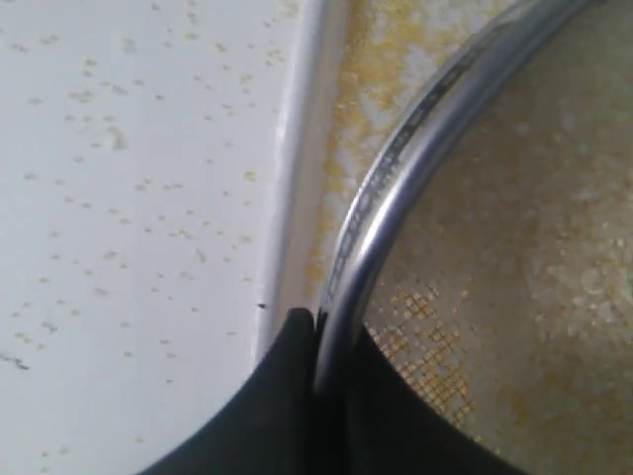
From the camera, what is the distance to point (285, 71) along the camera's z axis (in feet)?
0.554

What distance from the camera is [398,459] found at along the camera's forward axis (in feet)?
0.201

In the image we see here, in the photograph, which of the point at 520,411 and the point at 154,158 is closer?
the point at 520,411

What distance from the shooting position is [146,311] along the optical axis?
17.6 centimetres

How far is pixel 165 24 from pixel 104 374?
12.4cm

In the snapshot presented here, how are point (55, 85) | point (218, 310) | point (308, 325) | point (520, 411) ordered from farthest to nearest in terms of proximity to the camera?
point (218, 310) → point (55, 85) → point (520, 411) → point (308, 325)

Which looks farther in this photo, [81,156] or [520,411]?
[81,156]

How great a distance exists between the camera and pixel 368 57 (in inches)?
6.72

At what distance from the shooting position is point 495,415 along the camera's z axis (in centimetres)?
13.6

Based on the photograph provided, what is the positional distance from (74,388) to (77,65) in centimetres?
11.1

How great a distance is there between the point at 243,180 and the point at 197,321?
2.17 inches

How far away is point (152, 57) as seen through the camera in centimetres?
16.2

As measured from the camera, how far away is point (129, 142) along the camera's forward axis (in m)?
0.165

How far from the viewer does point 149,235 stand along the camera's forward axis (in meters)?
0.172

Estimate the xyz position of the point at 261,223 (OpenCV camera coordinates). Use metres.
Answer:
(-0.019, 0.003, 0.175)

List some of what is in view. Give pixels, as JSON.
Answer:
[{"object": "mesh", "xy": [554, 228]}, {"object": "shiny rim band", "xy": [415, 148]}]

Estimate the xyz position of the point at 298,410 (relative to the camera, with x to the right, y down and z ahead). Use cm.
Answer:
(-0.3, 3.0, 7.5)

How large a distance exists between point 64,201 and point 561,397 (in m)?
0.164
